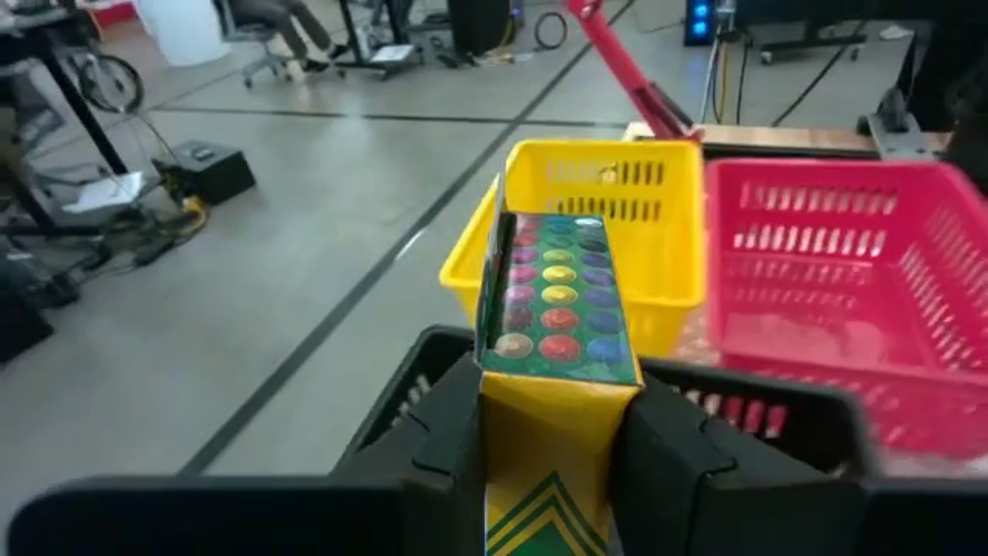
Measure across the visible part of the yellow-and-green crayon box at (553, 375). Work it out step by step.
Actual size ≈ 2.6 cm
Edges: (482, 377), (640, 374)
Size in pixels = √((640 − 482)² + (377 − 374)²) = 158 px
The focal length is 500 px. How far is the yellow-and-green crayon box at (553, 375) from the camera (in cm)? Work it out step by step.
Depth = focal length × actual size ÷ size in pixels = 500 × 2.6 ÷ 158 = 8.2 cm
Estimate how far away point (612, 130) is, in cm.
286.3
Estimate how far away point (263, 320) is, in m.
1.946
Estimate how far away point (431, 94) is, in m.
3.754
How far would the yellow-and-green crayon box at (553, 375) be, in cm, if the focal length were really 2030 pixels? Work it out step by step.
Depth = focal length × actual size ÷ size in pixels = 2030 × 2.6 ÷ 158 = 33.4 cm
